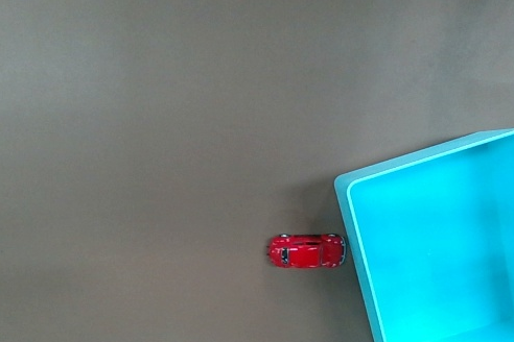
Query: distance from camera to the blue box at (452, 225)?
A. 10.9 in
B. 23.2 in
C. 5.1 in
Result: B
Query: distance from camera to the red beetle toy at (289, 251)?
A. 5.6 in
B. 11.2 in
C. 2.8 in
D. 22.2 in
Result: D
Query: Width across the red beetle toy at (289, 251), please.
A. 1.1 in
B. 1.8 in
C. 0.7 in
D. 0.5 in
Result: B
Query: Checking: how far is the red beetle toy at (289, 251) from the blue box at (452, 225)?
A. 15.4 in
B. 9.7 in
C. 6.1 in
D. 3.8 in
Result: B
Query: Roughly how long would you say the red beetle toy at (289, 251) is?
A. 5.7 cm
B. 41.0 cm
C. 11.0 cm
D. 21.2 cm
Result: C
